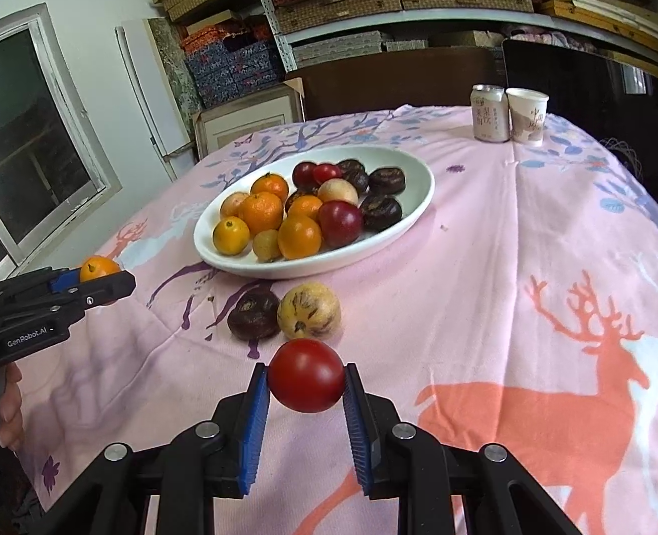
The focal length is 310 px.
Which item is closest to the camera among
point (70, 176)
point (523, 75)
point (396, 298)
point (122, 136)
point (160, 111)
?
point (396, 298)

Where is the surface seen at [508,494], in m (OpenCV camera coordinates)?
(0.043, 0.051, 0.048)

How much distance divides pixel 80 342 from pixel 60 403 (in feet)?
0.28

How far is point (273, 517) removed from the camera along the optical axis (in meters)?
0.11

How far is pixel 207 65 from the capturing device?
132.9 cm

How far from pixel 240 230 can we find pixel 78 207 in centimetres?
132.7

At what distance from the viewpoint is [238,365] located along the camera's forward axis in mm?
201

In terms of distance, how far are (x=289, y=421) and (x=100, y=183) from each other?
153.0 centimetres

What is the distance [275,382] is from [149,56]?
1.77 m

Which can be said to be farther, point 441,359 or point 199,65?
point 199,65

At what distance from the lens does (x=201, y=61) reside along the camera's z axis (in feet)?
4.31

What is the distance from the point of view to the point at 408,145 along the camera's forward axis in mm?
458

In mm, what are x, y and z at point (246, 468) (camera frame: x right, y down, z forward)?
(-21, 51, 65)

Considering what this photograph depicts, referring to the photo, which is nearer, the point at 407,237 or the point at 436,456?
the point at 436,456

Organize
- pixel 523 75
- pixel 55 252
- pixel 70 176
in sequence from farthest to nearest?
pixel 70 176, pixel 55 252, pixel 523 75

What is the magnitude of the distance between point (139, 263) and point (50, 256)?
1037 millimetres

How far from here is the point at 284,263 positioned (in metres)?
0.22

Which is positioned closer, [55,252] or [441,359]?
[441,359]

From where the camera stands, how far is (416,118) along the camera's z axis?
0.56 meters

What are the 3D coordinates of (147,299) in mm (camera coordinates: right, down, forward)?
(-196, 32, 293)

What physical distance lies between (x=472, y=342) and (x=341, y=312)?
0.309 feet

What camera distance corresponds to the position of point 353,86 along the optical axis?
1139 mm

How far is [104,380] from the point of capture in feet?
0.69
